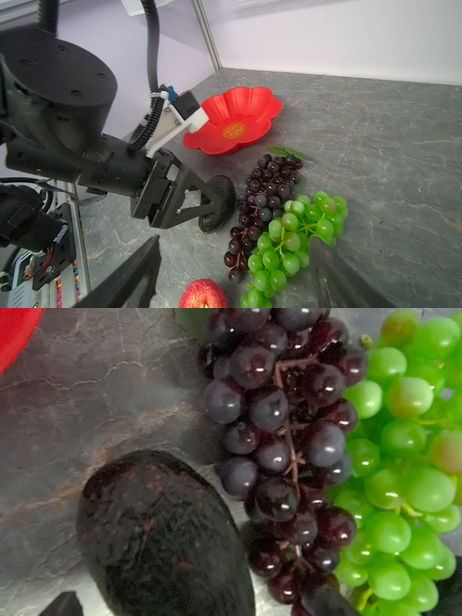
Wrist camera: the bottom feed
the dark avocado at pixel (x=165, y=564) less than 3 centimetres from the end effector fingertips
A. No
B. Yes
B. Yes
